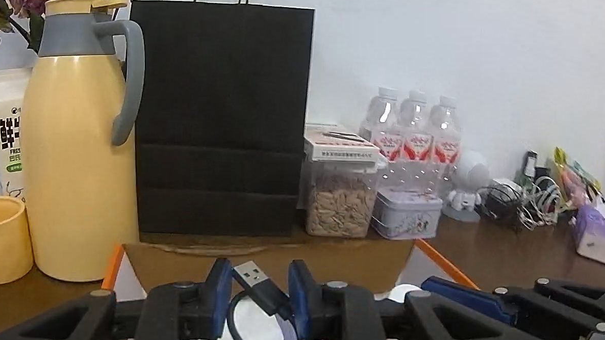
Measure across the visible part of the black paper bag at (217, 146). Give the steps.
Actual size: about 32.8 cm
Edges: (215, 234), (222, 4)
Apparent size = sqrt((222 - 215)^2 + (234 - 4)^2) = 230 px
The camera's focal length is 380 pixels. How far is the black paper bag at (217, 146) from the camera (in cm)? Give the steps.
Distance from the camera = focal length * actual size / apparent size = 380 * 32.8 / 230 = 54.2 cm
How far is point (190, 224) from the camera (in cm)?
54.8
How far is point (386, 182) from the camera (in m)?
0.635
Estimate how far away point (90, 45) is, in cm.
35.3
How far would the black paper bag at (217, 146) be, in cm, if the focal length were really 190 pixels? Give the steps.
Distance from the camera = focal length * actual size / apparent size = 190 * 32.8 / 230 = 27.1 cm
